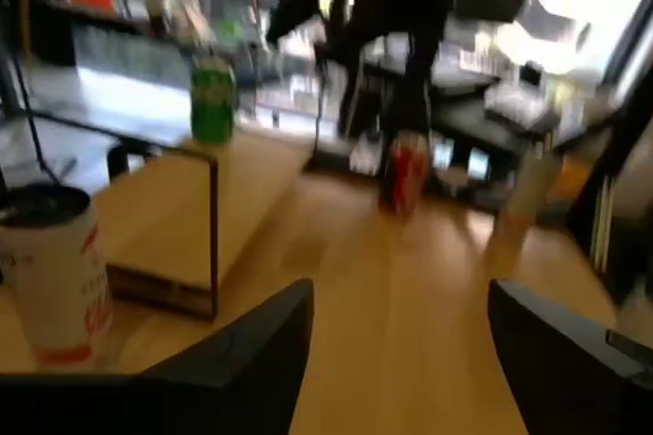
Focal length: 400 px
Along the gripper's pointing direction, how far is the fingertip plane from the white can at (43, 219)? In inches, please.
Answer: 5.2 in.
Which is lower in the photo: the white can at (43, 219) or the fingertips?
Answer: The fingertips.
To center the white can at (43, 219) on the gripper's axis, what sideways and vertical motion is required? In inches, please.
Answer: Left 8.2 in / down 1.0 in.
